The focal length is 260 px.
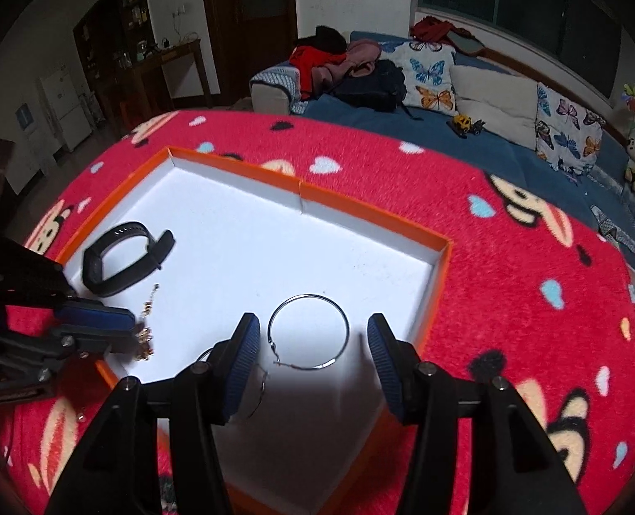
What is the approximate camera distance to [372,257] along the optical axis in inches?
7.01

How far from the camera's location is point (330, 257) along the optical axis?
17.9 centimetres

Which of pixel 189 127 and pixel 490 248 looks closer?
pixel 490 248

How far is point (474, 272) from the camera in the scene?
0.561 ft

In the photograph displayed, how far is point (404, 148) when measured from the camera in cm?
26.6

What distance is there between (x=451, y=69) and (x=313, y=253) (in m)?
1.542

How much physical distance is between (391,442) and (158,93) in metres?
3.255

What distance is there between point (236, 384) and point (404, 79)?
1438mm

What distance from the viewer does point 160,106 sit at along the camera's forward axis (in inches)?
83.10

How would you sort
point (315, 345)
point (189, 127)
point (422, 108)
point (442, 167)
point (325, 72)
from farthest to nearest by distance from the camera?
point (422, 108) > point (325, 72) > point (189, 127) > point (442, 167) > point (315, 345)

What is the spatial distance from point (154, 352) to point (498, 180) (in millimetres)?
374

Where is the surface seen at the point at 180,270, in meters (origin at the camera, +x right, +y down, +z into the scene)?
(-0.105, 0.010, 0.176)

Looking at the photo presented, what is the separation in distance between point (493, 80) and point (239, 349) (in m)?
1.664

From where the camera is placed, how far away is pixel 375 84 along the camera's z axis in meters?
1.002

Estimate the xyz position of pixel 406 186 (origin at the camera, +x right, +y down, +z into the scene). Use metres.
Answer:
(0.085, -0.068, 0.227)

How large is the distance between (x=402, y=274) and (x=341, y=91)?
1.216 m

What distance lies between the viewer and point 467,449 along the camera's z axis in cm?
10.2

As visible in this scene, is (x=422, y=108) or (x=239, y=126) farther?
(x=422, y=108)

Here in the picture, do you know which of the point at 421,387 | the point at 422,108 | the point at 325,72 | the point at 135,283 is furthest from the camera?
the point at 422,108

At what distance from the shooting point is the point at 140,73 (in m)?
1.198

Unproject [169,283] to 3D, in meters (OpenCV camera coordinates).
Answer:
(-0.113, 0.020, 0.170)

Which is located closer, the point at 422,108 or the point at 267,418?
the point at 267,418

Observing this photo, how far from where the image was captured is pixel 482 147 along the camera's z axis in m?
0.911
